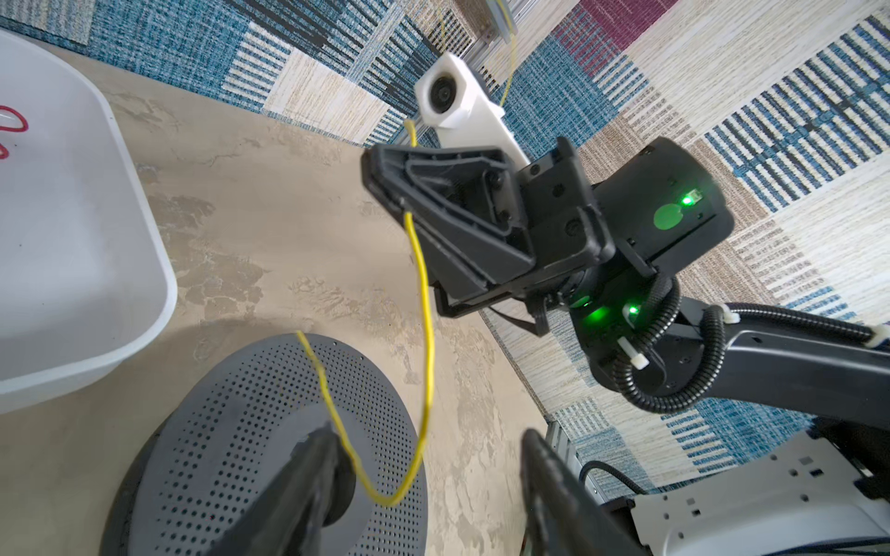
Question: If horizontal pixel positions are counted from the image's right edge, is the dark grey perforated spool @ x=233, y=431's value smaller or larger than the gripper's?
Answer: larger

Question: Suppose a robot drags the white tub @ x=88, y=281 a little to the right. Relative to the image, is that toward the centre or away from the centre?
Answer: toward the centre

